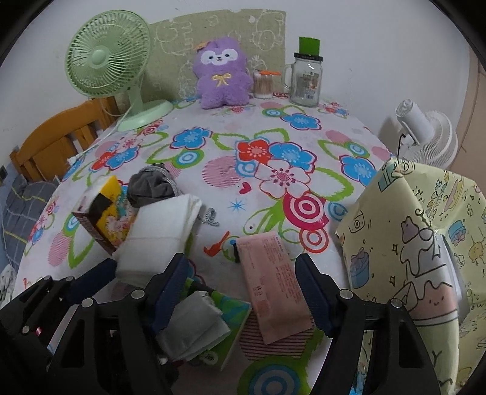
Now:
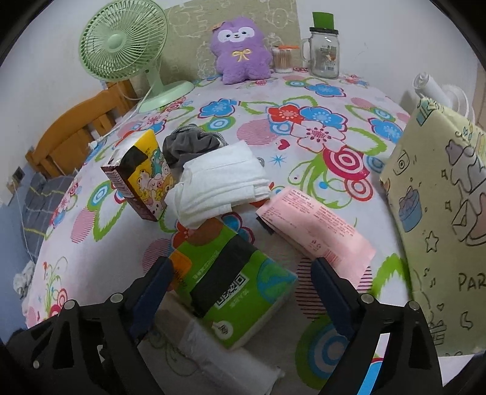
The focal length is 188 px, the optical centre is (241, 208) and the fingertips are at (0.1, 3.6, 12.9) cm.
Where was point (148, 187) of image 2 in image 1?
[115, 230]
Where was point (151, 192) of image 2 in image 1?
[118, 234]
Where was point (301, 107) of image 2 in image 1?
[271, 143]
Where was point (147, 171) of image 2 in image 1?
[113, 214]
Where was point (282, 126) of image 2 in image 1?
[247, 166]
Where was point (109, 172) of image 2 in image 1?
[80, 218]
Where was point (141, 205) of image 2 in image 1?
[110, 246]
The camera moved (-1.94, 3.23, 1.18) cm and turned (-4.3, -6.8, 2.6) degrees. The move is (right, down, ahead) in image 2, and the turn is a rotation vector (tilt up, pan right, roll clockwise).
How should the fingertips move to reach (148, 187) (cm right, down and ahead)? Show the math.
Match in image 1: (115, 230)
Lens distortion: too large to triangulate
Depth by eye ~ 14.8 cm
Right of the camera ~ -8.1 cm
Down from the camera ~ -1.8 cm
From the fingertips = (right, down, depth) - fingertips = (-8.1, -1.8, 14.8) - (0.1, 3.6, 12.9) = (-8.2, -5.4, 1.9) cm
Would the fingertips close on that exact spot? no
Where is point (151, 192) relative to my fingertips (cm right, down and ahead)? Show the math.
Match in image 1: (118, 234)
Lens distortion: too large to triangulate
Depth by eye ~ 15.3 cm
Right of the camera ~ -8.0 cm
Down from the camera ~ -1.4 cm
From the fingertips = (right, down, depth) - fingertips = (-8.0, -1.4, 15.3) - (0.1, 3.6, 12.9) = (-8.1, -5.0, 2.4) cm
Would the fingertips close on that exact spot? no
